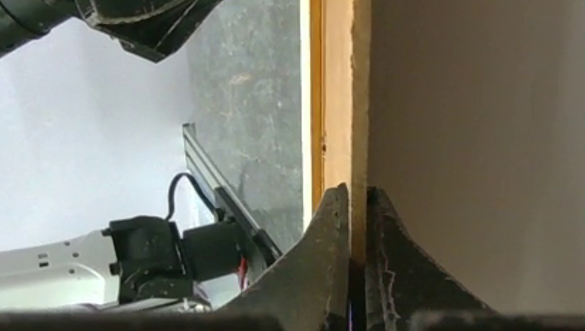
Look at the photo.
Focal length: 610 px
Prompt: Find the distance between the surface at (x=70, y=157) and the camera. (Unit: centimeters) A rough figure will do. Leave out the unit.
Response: 96

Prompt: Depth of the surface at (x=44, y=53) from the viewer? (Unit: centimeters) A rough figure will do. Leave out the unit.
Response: 89

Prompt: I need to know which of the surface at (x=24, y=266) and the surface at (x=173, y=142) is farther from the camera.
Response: surface at (x=173, y=142)

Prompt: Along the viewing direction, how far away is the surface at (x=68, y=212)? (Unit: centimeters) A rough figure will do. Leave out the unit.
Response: 99

